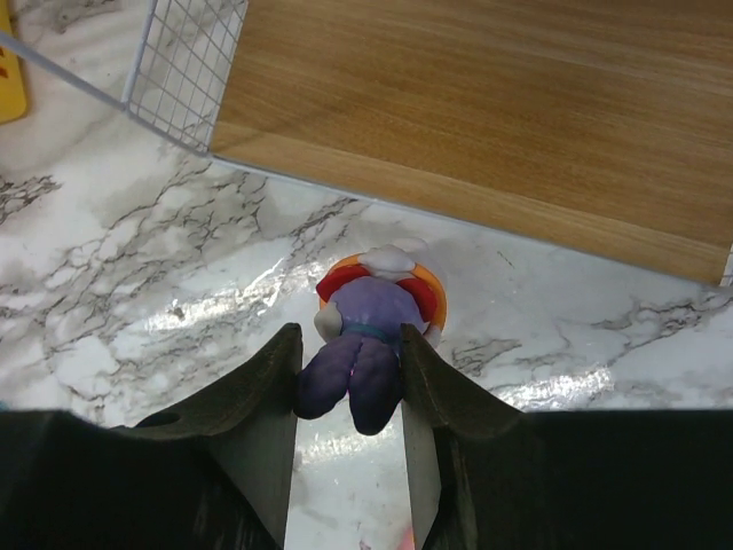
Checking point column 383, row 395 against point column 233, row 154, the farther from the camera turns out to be point column 233, row 154.
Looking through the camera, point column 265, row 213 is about 276 mm away.
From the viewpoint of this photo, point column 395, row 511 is 266 mm away.
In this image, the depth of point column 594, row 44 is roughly 237 mm.
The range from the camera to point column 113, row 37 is 288 mm.
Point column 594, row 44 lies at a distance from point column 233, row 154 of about 210 mm.
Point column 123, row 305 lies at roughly 289 mm from the camera.
